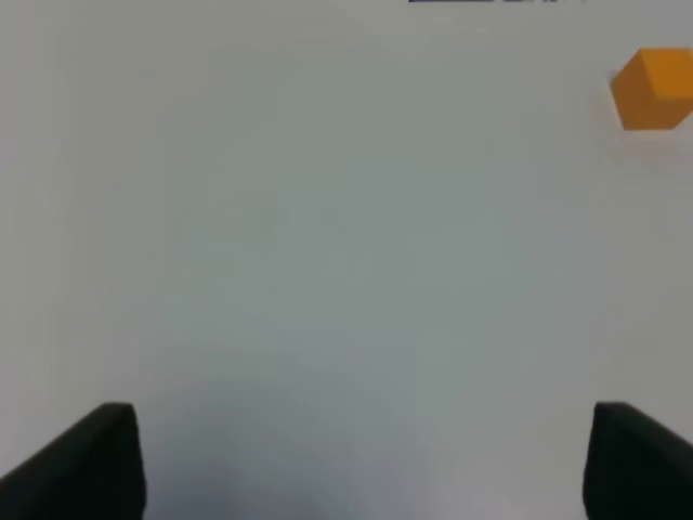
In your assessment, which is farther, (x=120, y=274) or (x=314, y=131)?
(x=314, y=131)

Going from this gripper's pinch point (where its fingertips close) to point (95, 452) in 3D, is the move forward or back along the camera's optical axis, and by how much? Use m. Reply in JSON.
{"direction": "back", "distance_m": 0.019}

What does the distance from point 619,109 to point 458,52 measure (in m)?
0.115

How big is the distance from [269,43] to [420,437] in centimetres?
25.8

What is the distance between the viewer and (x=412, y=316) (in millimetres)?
363

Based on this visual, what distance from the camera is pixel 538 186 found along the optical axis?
41.3cm

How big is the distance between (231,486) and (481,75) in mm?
300

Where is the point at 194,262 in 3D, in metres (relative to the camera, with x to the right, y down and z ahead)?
(-0.085, -0.001, 0.353)

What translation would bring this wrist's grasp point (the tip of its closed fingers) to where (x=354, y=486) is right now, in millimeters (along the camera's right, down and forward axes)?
(-2, 78, 196)

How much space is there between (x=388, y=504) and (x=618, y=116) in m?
0.299

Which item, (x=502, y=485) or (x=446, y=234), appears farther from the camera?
(x=446, y=234)

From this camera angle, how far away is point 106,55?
1.292 feet

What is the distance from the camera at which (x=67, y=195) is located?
355mm

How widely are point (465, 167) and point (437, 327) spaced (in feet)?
0.356

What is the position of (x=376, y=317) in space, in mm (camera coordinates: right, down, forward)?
(13, 29, 359)

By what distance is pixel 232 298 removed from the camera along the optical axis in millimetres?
348

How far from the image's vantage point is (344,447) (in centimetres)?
32.7

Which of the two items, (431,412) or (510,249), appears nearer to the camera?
(431,412)

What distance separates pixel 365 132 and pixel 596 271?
16.3cm

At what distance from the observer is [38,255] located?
0.339 m

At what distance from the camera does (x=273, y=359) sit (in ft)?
1.112

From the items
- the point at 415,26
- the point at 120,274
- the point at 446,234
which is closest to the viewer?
the point at 120,274

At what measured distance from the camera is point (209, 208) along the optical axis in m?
0.367

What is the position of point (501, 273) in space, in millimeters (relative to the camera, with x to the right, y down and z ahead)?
(87, 5, 384)

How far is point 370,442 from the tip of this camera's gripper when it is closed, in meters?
0.215

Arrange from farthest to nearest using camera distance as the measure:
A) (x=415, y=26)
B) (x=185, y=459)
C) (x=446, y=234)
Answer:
1. (x=415, y=26)
2. (x=446, y=234)
3. (x=185, y=459)

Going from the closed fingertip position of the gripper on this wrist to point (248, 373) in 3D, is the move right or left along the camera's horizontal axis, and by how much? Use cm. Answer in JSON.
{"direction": "left", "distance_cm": 5.6}
